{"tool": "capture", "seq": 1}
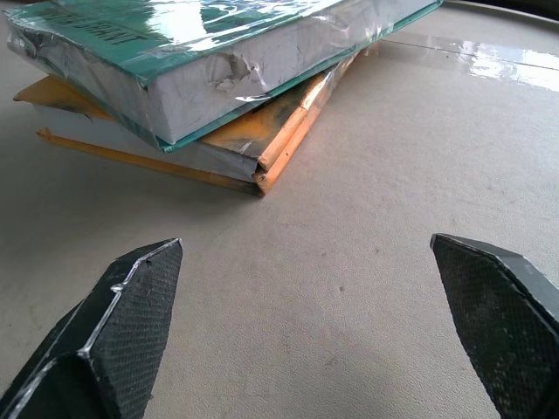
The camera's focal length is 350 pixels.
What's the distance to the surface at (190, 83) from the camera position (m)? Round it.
0.13
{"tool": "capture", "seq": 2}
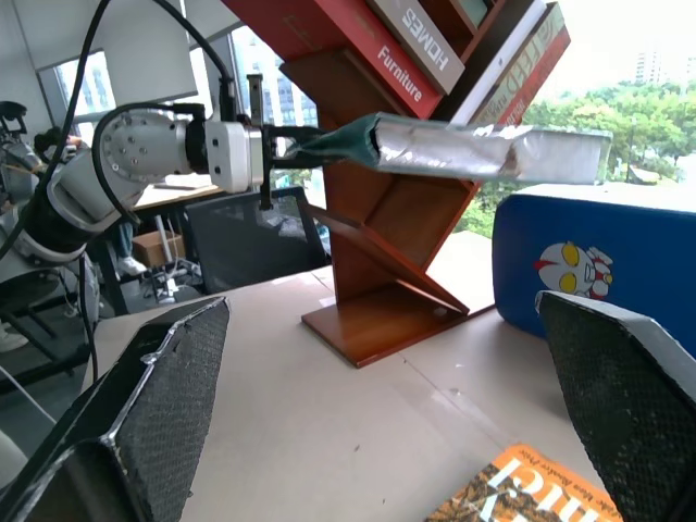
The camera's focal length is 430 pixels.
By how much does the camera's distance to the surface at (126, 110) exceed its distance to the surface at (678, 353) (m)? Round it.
0.29
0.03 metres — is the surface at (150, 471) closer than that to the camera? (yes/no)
no
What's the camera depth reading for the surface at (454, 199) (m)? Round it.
0.49
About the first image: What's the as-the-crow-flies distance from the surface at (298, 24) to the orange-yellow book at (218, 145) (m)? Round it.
0.07
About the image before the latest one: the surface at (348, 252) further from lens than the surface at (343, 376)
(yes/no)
yes
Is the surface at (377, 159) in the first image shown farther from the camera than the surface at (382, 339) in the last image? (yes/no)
no
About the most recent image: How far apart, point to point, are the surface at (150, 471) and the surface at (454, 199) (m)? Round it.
0.47
